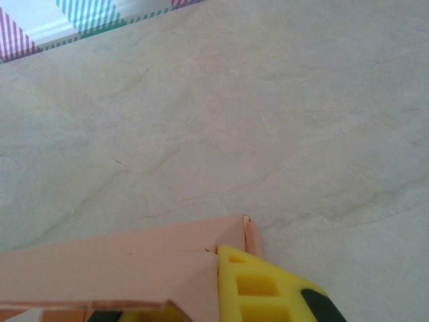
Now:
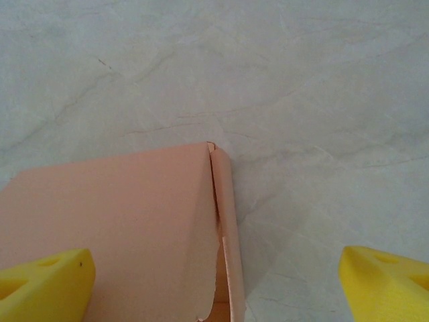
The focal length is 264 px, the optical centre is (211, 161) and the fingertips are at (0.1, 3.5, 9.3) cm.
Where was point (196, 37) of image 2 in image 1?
[195, 136]
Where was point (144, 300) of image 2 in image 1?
out of view
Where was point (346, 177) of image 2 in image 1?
[343, 236]
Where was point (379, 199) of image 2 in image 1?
[379, 253]
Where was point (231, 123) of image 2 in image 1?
[232, 199]
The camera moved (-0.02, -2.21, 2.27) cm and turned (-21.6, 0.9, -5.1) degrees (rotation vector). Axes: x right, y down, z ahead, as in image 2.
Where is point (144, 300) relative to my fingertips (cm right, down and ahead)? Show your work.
Same point in image 1: out of view, so can't triangulate
Depth: about 9.1 cm
Right of the camera = (x - centre x) * depth / focal length = (144 - 211) * 9.1 / 264 = -2.3 cm
Down from the camera = (y - centre y) * depth / focal length = (300 - 161) * 9.1 / 264 = 4.8 cm
From the fingertips = (right, down, depth) - fingertips = (-2.3, 4.8, 9.1) - (0.1, 3.5, 9.3) = (-2.4, 1.3, -0.2) cm
If I closed now, would that point be between the fingertips? maybe
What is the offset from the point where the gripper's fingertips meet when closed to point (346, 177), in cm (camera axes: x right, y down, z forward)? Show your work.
Same point in image 1: (343, 236)
Lens distortion: small
Without the rotation = (343, 236) rotated by (21.6, -0.9, 5.1) degrees = (330, 145)
Parallax in y = 145 - 177 = -32 px
Pixels from centre = 145 - 161 = -16 px
Depth = (focal length * move down - pixels from centre * move ahead) / parallax = (264 * (-2.21) - (-16) * 2.27) / (-32) = (-583.44 - (-36.32)) / (-32) = -547.12 / (-32) = 17.1 cm
Right of the camera = (x - centre x) * depth / focal length = (346 - 211) * 17.1 / 264 = 8.7 cm
Down from the camera = (y - centre y) * depth / focal length = (177 - 161) * 17.1 / 264 = 1.0 cm
From the fingertips = (right, down, depth) - fingertips = (8.7, 1.0, 17.1) - (0.1, 3.5, 9.3) = (8.6, -2.5, 7.8) cm
If I closed now, would that point be between the fingertips? no
